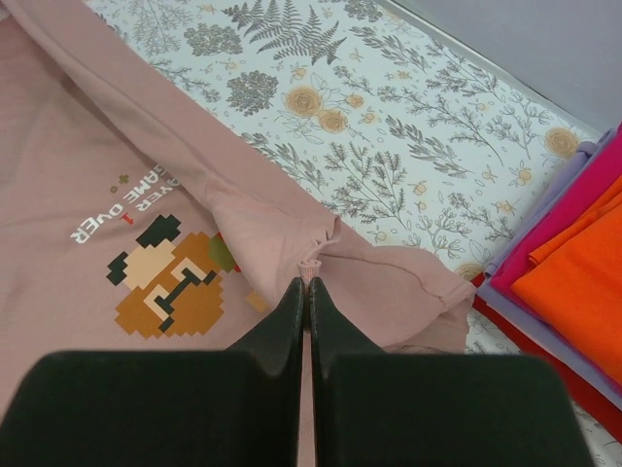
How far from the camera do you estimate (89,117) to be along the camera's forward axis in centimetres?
40.8

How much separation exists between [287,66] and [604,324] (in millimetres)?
390

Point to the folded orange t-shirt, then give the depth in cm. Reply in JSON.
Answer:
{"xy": [573, 262], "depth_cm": 27.1}

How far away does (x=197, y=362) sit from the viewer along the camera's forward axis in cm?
3.4

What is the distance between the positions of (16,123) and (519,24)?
568 mm

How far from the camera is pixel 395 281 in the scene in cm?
31.0

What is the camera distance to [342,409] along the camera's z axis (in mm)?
32

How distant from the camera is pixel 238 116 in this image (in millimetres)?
416

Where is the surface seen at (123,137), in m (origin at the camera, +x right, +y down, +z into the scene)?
(-0.197, -0.105, 0.399)

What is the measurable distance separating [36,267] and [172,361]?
398 mm

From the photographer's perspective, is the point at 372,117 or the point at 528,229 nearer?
the point at 528,229

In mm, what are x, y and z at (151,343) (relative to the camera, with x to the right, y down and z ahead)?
(-139, 92, 329)

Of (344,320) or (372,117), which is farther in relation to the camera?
(372,117)

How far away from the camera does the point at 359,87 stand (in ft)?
1.429

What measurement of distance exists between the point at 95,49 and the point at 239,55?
156mm

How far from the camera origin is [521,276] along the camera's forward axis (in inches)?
11.28

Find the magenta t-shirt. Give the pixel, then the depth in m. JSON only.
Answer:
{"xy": [573, 199], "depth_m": 0.313}

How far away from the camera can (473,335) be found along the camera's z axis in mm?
343

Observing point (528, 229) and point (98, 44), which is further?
point (98, 44)
